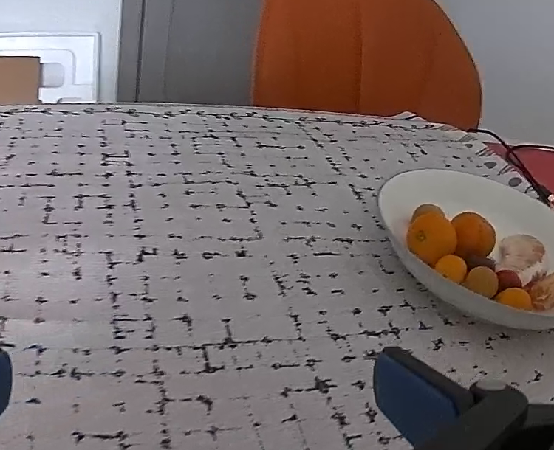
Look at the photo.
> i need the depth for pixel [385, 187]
I'd say 44.0 cm.
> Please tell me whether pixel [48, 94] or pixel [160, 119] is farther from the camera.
It's pixel [48, 94].
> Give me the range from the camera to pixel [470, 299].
About 34.1 cm from the camera.
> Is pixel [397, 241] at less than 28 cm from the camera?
no
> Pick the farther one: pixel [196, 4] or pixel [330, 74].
Pixel [196, 4] sits farther back.
